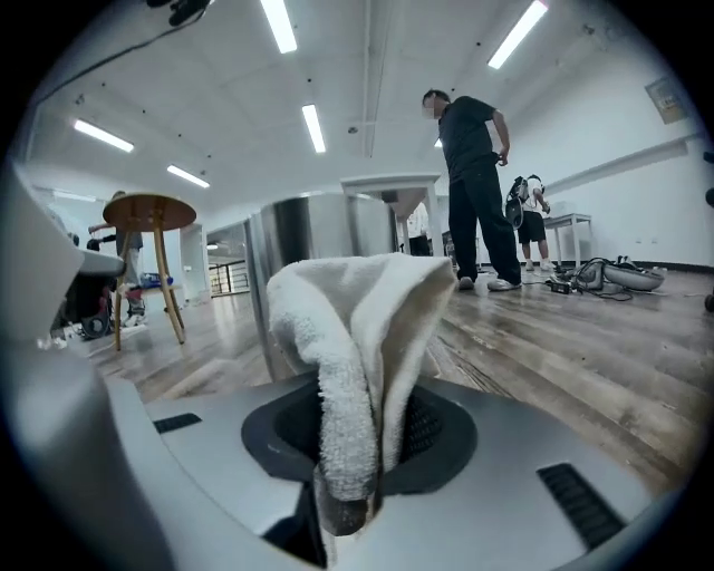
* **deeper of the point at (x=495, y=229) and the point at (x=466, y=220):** point at (x=466, y=220)
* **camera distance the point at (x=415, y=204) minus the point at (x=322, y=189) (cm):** -292
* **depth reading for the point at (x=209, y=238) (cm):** 449
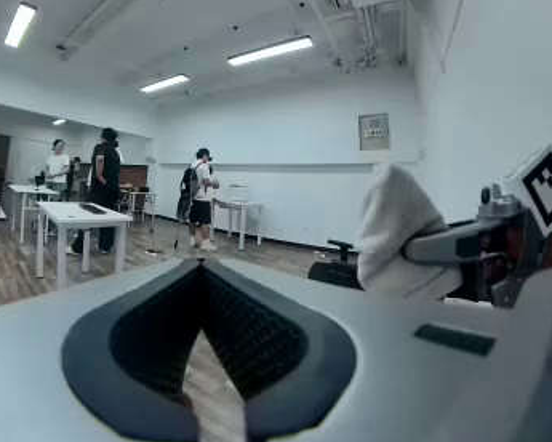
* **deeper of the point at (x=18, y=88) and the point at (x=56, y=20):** point at (x=18, y=88)
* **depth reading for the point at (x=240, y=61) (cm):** 283
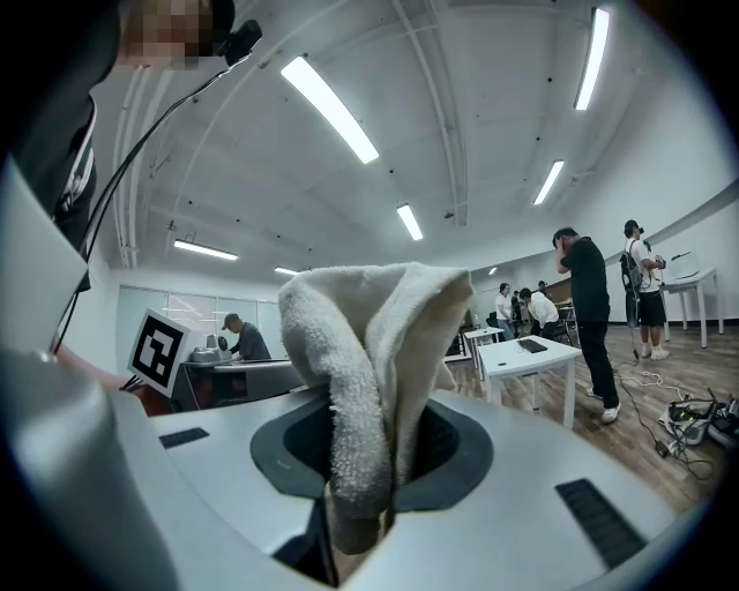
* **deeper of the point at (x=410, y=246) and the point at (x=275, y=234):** point at (x=410, y=246)
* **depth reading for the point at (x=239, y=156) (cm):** 173
